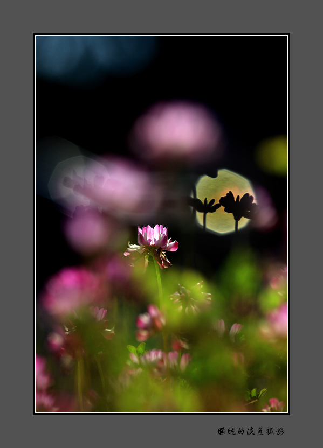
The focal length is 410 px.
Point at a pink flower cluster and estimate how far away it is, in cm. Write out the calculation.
Position in the image: (177, 133)
Edge pixels: (131, 133), (221, 133)
Apparent span = 221 - 131 = 90 px
Real span ≈ 2.7 cm
Distance = focal length × real span / apparent span = 410 × 2.7 / 90 = 12.3 cm
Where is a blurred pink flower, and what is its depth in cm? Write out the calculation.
Position in the image: (116, 188)
Edge pixels: (63, 180), (157, 194)
Apparent span = √((157 - 63)² + (194 - 180)²) = 95 px
Real span ≈ 2.8 cm
Distance = focal length × real span / apparent span = 410 × 2.8 / 95 = 12.1 cm
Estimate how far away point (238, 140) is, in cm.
12.3
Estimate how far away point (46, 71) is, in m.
0.123
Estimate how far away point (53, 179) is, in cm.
12.3
